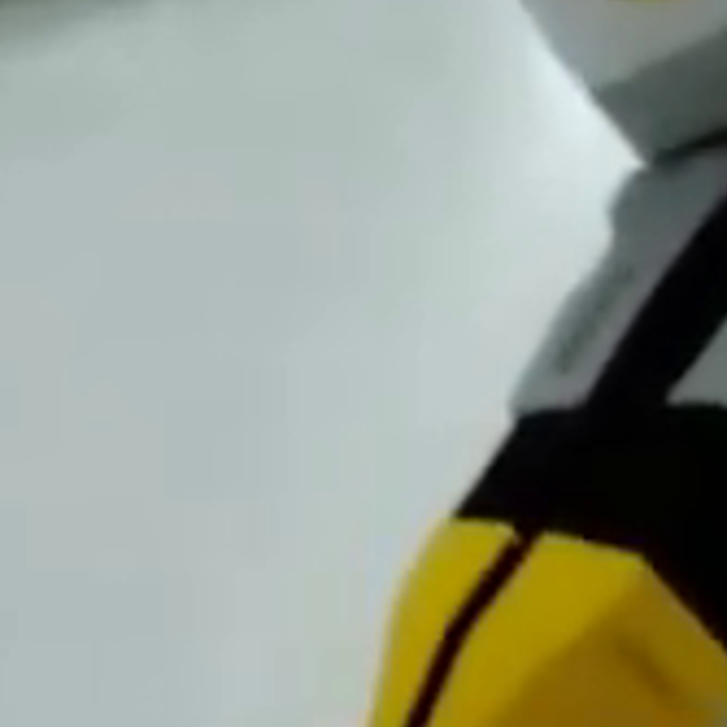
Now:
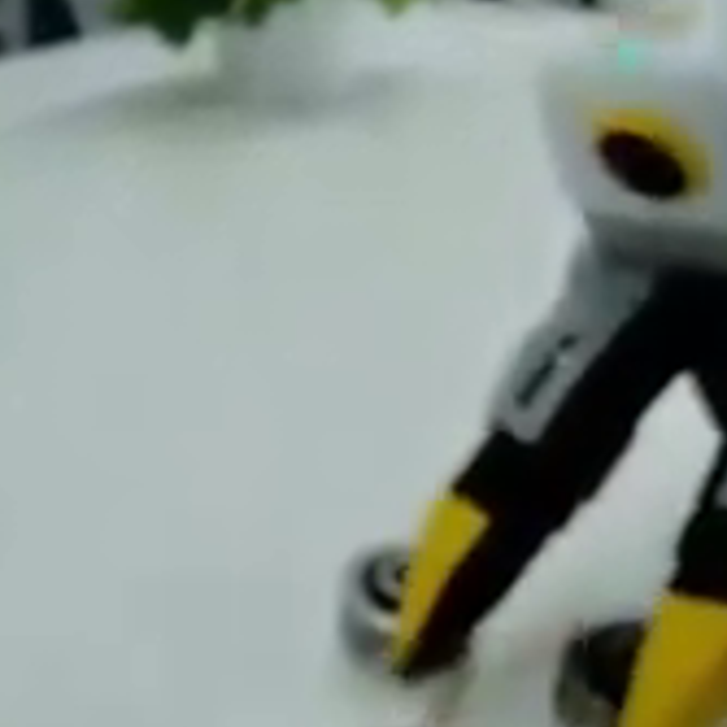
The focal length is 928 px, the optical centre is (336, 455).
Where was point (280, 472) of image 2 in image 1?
[95, 597]
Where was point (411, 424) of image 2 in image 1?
[311, 460]
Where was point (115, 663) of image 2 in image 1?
out of view
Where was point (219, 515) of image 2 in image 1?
out of view
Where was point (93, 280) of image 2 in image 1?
out of view
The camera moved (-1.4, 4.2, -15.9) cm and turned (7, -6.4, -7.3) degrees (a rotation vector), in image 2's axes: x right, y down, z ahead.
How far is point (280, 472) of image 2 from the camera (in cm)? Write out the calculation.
In image 1: (95, 597)
Lens distortion: too large to triangulate
Depth ≈ 35.0 cm
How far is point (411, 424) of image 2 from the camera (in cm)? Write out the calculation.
In image 1: (311, 460)
Lens distortion: small
With the camera's turn undone = (311, 460) rotated by (-7, 6.4, 7.3) degrees = (407, 577)
Disparity in y = 577 - 424 = 153 px
Pixels from centre = 577 - 455 = 122 px
Depth = (focal length · move down - pixels from centre · move ahead) / disparity = (928 · 4.2 - 122 · (-15.9)) / 153 = (3897.6 - (-1939.8)) / 153 = 5837.4 / 153 = 38.2 cm
